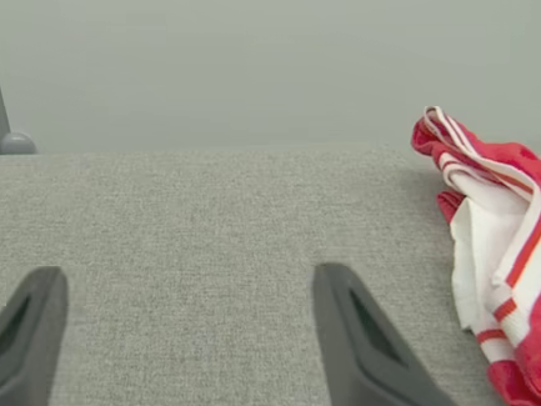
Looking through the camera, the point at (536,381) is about 0.19 m away.
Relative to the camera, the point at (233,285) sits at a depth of 0.26 m.
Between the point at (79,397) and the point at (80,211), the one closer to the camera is the point at (79,397).
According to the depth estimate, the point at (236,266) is 0.27 m from the camera.
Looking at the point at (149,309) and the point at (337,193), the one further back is the point at (337,193).
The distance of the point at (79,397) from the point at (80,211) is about 0.13 m.
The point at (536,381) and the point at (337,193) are 0.16 m apart.
